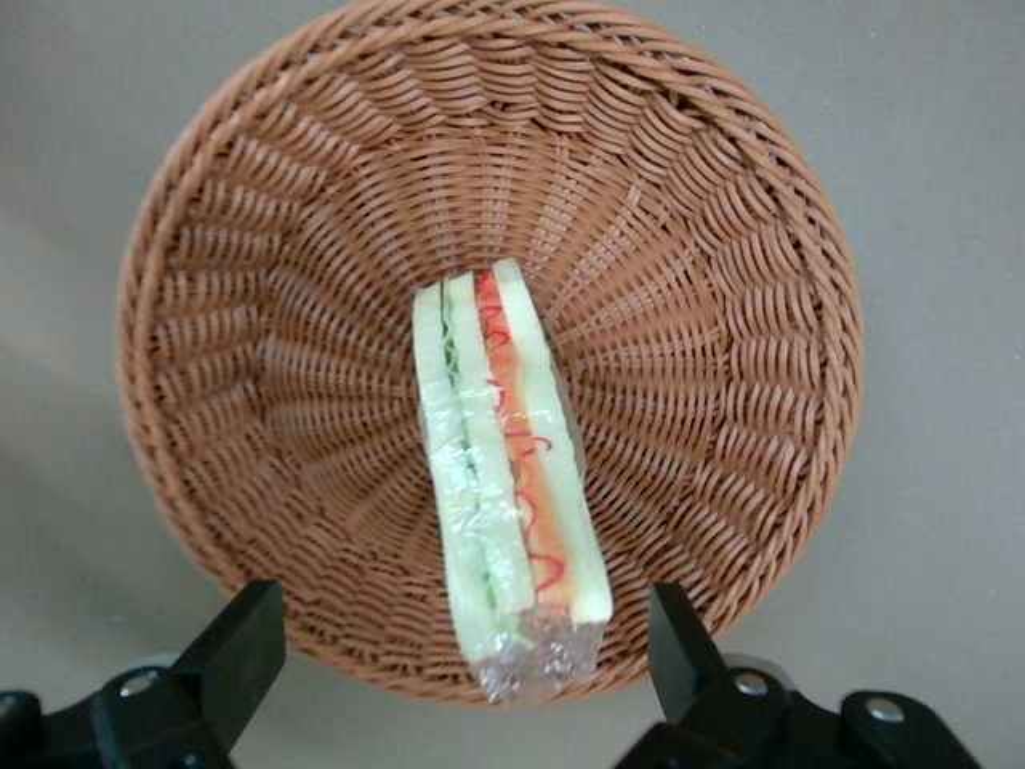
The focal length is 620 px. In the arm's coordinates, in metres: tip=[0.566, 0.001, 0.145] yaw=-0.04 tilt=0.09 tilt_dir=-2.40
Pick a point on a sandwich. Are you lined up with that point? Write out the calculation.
Sandwich: pixel (503, 479)
Spot straight below the gripper: (484, 534)
Error right in the picture ≈ 0.005 m
Error up in the picture ≈ 0.013 m
Picture right, in the arm's axes = (cos(yaw), sin(yaw)) = (cos(-0.04), sin(-0.04)) = (0.999, -0.040)
Picture up, in the arm's axes = (-sin(yaw), cos(yaw)) = (0.040, 0.999)
Move = error right × picture right + error up × picture up = 0.005 × (0.999, -0.040) + 0.013 × (0.040, 0.999) = (0.006, 0.013) m
Goal = tip + move = (0.566, 0.001) + (0.006, 0.013) = (0.572, 0.014) m
Length of the move = √(0.006² + 0.013²) = 0.014 m
Lined up (within 0.02 m)? 0.014 < 0.02, so yes
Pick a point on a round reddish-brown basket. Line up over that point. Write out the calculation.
Round reddish-brown basket: pixel (289, 319)
Spot straight below the gripper: (484, 534)
Error right in the picture ≈ -0.098 m
Error up in the picture ≈ 0.057 m
Picture right, in the arm's axes = (cos(yaw), sin(yaw)) = (cos(-0.04), sin(-0.04)) = (0.999, -0.040)
Picture up, in the arm's axes = (-sin(yaw), cos(yaw)) = (0.040, 0.999)
Move = error right × picture right + error up × picture up = -0.098 × (0.999, -0.040) + 0.057 × (0.040, 0.999) = (-0.096, 0.061) m
Goal = tip + move = (0.566, 0.001) + (-0.096, 0.061) = (0.470, 0.062) m
Length of the move = √((-0.096)² + 0.061²) = 0.114 m
Lined up before moving (within 0.02 m)? 0.114 ≥ 0.02, so no
